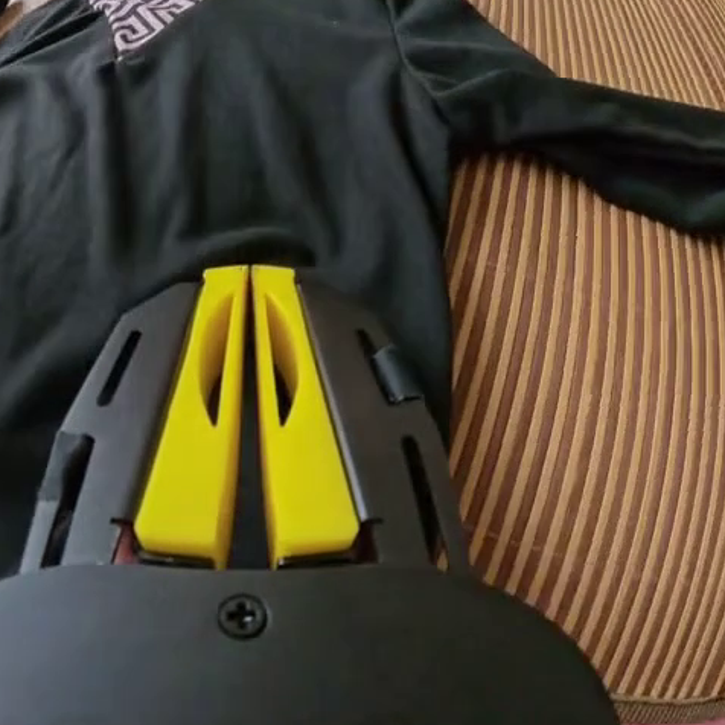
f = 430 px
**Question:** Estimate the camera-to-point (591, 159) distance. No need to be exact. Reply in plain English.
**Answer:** Looking through the camera, point (591, 159) is about 16 cm away.

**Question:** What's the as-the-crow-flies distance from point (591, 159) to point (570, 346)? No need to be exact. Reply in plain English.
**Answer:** As the crow flies, point (591, 159) to point (570, 346) is 8 cm.

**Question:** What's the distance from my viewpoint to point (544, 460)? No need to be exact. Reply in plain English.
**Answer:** Measured from the camera, point (544, 460) is 14 cm away.

